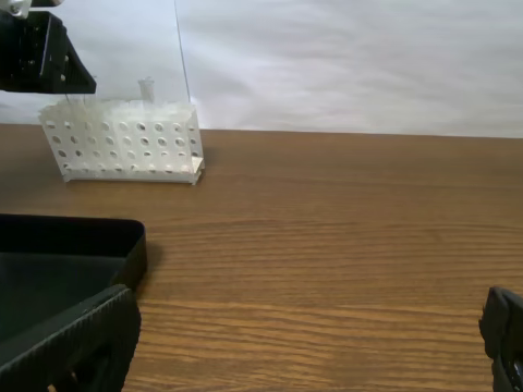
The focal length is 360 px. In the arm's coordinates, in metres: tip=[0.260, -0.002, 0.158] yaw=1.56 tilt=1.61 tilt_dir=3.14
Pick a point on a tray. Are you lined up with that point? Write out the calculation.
Tray: pixel (60, 228)
Spot straight below the gripper: below the picture
Error right in the picture ~ -0.243 m
Error up in the picture ~ 0.180 m
Picture right, in the arm's axes = (cos(yaw), sin(yaw)) = (cos(1.56), sin(1.56)) = (0.011, 1.000)
Picture up, in the arm's axes = (-sin(yaw), cos(yaw)) = (-1.000, 0.011)
Move = error right * picture right + error up * picture up = -0.243 * (0.011, 1.000) + 0.180 * (-1.000, 0.011) = (-0.183, -0.241) m
New position = tip + move = (0.260, -0.002) + (-0.183, -0.241) = (0.077, -0.243) m
Distance to move = sqrt((-0.183)**2 + (-0.241)**2) = 0.303 m
Lined up (within 0.02 m)? 0.303 >= 0.02, so no
